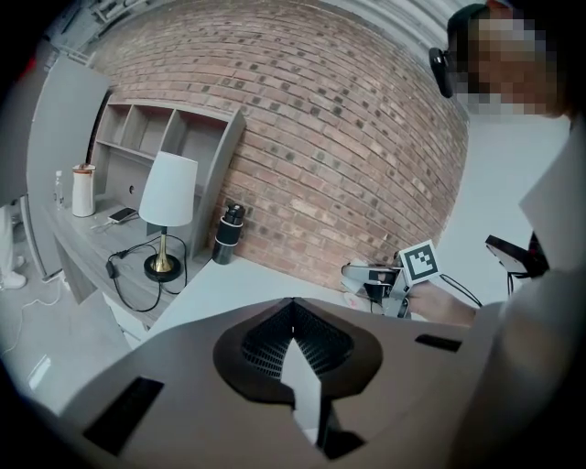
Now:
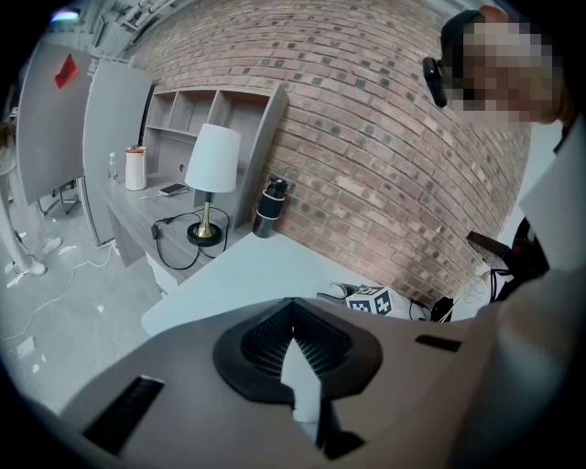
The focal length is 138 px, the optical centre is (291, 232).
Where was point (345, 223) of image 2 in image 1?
[302, 241]
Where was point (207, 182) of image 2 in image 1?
[163, 214]
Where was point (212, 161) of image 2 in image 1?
[169, 193]
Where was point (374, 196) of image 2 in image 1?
[326, 216]
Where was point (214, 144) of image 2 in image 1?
[171, 174]
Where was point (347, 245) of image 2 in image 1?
[306, 261]
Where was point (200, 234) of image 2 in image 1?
[159, 269]
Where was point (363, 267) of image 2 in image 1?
[322, 278]
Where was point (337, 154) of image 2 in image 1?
[291, 179]
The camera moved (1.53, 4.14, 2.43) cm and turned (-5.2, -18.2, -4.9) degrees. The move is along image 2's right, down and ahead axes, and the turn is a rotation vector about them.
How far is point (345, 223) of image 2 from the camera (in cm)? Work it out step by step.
Match in image 1: (302, 241)
Lens distortion: small
Corrected for the turn = (302, 241) rotated by (5.2, 18.2, 4.9) degrees = (348, 232)
Parallax in y = 232 - 223 = 9 px, too small to triangulate
Estimated depth ~ 58.2 cm
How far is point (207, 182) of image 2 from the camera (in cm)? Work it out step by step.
Match in image 1: (163, 214)
Lens distortion: too large to triangulate
Estimated depth ~ 32.4 cm
